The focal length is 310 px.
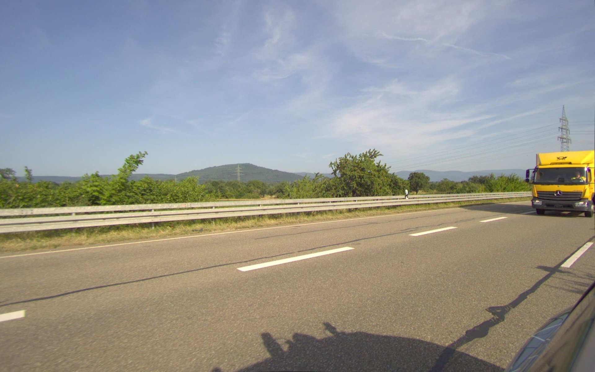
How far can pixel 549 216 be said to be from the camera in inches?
581

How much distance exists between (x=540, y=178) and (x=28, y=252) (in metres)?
21.2

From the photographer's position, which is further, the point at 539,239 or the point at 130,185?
the point at 130,185

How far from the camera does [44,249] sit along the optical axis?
6.94 m

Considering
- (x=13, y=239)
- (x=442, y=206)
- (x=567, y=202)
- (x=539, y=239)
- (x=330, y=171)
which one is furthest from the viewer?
(x=330, y=171)

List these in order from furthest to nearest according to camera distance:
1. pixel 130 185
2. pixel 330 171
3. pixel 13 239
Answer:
1. pixel 330 171
2. pixel 130 185
3. pixel 13 239

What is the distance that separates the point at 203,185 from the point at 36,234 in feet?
30.7

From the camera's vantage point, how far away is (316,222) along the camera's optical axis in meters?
12.0

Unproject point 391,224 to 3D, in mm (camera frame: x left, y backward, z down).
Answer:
(-3657, -11484, 1515)

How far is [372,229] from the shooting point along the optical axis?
399 inches

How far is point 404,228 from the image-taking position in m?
10.3

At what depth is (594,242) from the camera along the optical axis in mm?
8076

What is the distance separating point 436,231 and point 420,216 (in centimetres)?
446

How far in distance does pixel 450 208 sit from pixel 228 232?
50.2 ft

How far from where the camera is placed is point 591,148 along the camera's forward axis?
622 inches

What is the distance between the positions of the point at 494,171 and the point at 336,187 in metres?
24.0

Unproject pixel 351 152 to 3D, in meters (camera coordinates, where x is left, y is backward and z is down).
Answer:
(-7.41, -39.57, -3.67)

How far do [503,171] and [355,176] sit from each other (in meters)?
22.3

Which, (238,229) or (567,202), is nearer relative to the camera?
(238,229)

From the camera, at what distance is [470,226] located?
36.6 ft

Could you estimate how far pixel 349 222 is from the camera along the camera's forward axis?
1207 centimetres

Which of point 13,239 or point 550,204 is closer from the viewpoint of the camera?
point 13,239

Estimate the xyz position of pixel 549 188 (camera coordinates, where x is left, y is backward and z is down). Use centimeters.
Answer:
(-1316, -1582, 32)
